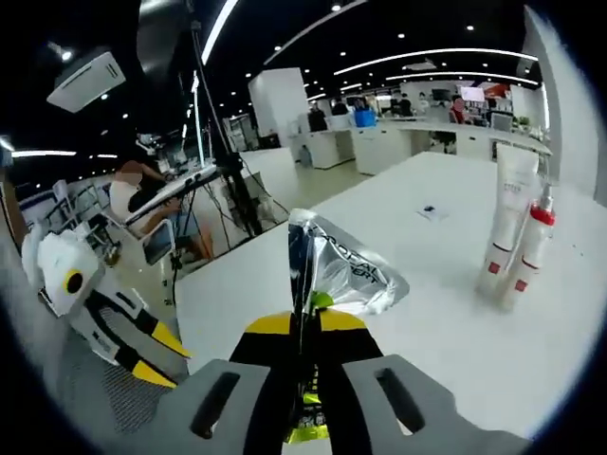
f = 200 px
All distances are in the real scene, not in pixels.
Could you work out the distance between pixel (x=401, y=130) and pixel (x=417, y=144)? No need to be exact.
Answer: The distance of pixel (x=401, y=130) from pixel (x=417, y=144) is about 0.6 meters.
Could you work out the distance between pixel (x=285, y=141) and pixel (x=301, y=100)? No need to be exact.
Answer: The distance of pixel (x=285, y=141) from pixel (x=301, y=100) is about 1.2 meters.
Could you work out the distance between pixel (x=351, y=205) and pixel (x=474, y=209)? No need to be exact.
Answer: The distance of pixel (x=351, y=205) from pixel (x=474, y=209) is about 0.3 meters.
So how far away from us is pixel (x=264, y=179) in this picture? No need to be exact.
Answer: The camera depth at pixel (x=264, y=179) is 1.9 meters.
